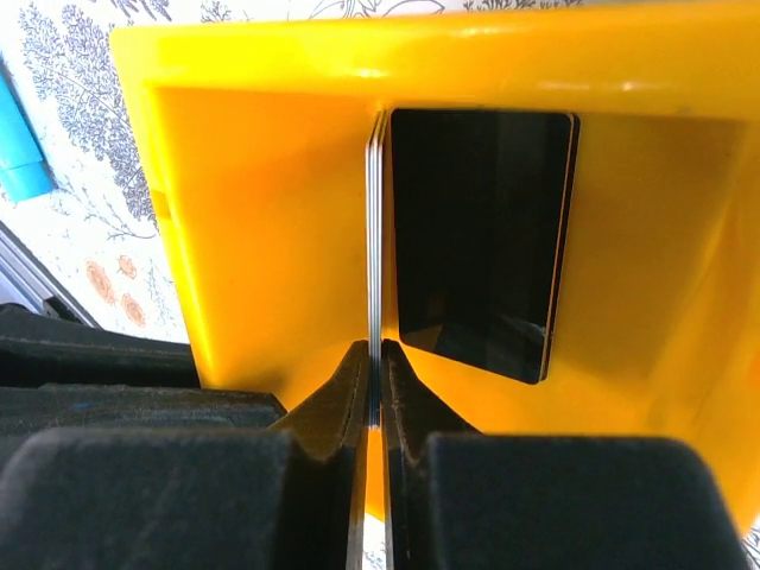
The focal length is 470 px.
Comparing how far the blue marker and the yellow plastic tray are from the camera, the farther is the blue marker.
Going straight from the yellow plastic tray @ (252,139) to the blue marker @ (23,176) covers 281 mm.
